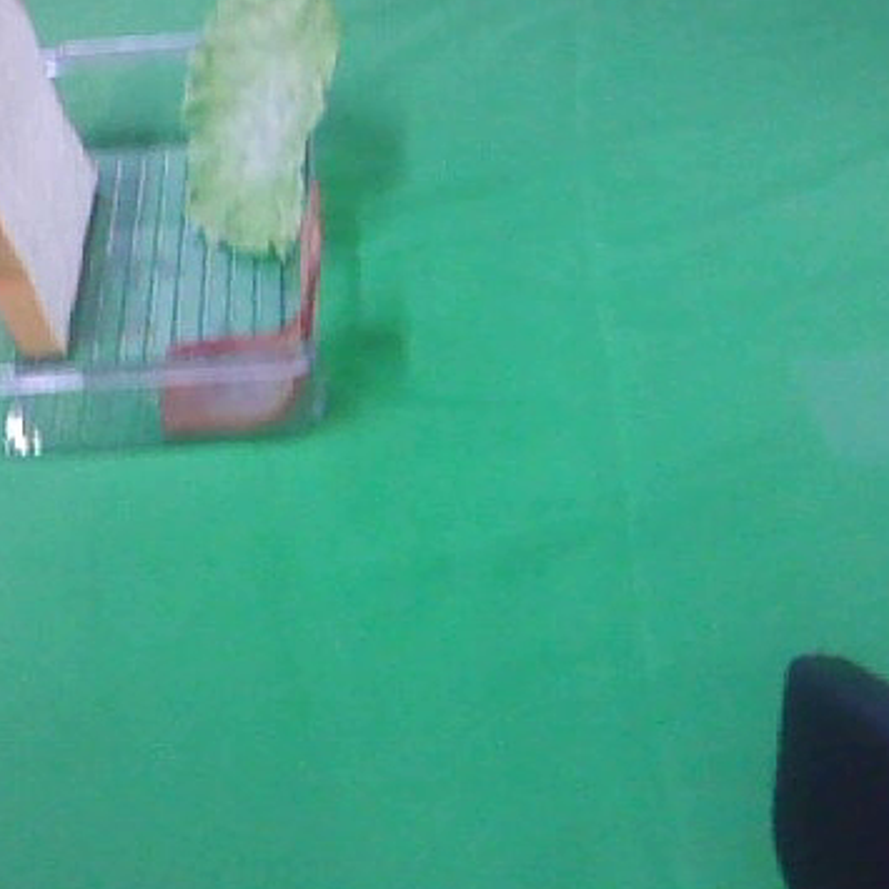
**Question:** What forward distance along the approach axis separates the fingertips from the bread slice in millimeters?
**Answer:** 364

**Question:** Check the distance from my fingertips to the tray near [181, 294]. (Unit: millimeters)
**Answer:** 411

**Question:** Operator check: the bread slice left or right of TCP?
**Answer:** left

